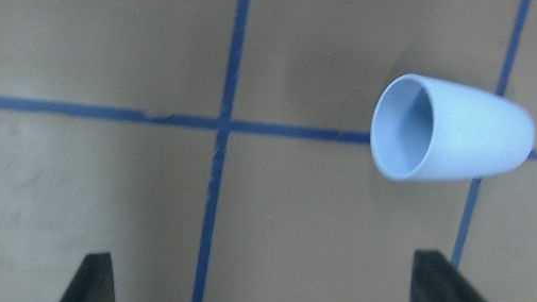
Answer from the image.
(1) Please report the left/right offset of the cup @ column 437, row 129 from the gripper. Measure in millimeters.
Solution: right by 132 millimeters
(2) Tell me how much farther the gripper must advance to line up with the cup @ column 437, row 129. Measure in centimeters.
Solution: 19.7 centimeters
